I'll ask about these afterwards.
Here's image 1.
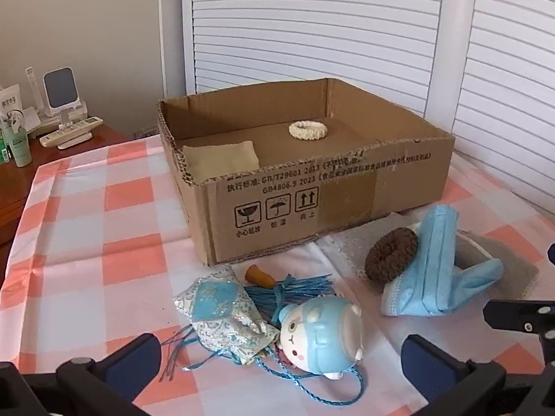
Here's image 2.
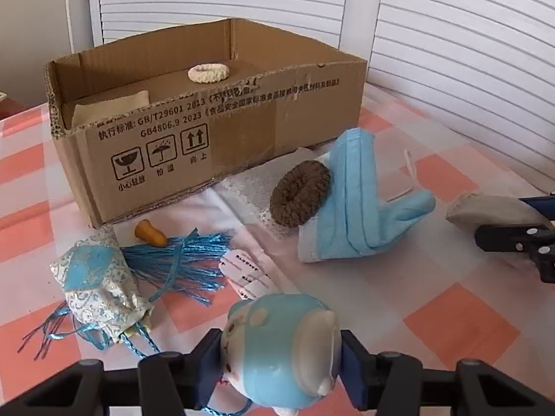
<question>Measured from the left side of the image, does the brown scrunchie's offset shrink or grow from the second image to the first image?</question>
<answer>Grow.</answer>
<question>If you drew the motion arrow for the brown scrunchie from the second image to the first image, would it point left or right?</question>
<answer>Right.</answer>
